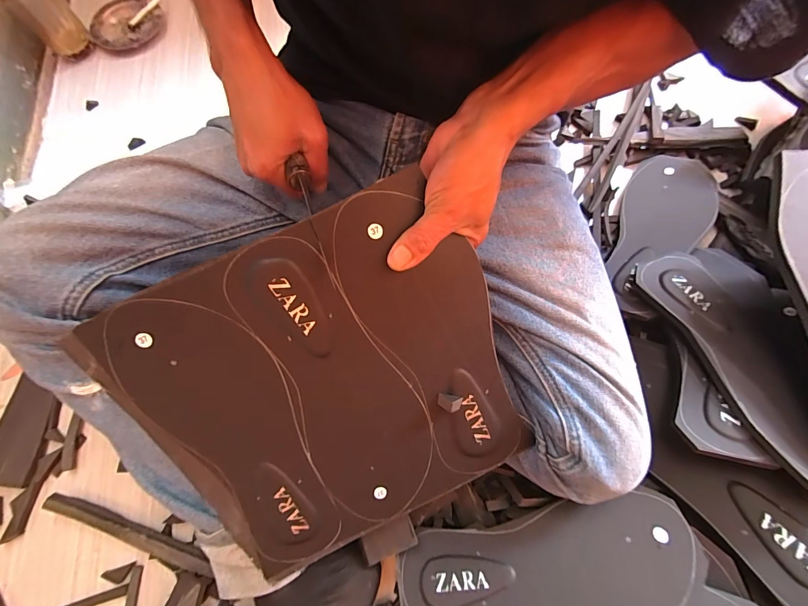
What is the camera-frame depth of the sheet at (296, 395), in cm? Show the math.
Edges: (127, 413), (475, 250)
Actual size across the line of sight ≈ 29.9 cm
Apparent size = √((475 − 127)² + (413 − 250)²) = 384 px
Focal length ≈ 360 px
Distance = focal length × actual size / apparent size = 360 × 29.9 / 384 = 28.0 cm
